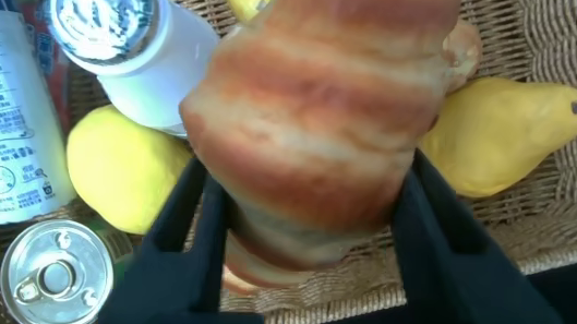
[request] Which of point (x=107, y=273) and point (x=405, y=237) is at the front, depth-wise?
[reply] point (x=405, y=237)
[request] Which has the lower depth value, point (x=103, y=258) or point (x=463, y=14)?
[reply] point (x=103, y=258)
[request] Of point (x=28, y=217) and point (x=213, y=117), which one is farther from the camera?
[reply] point (x=28, y=217)
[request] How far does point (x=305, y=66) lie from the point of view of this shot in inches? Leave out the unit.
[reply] 3
